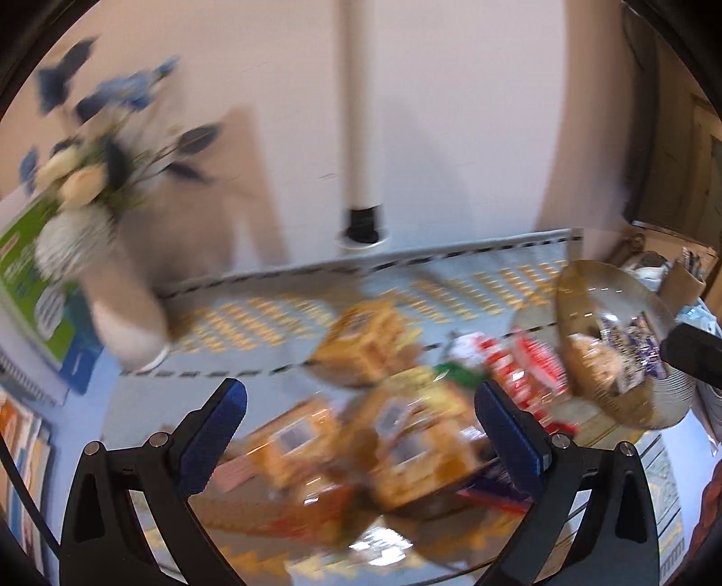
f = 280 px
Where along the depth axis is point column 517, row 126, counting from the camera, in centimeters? 23.9 cm
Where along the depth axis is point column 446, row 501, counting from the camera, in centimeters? 17.9 cm
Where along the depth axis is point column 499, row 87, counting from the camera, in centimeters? 20.6 cm
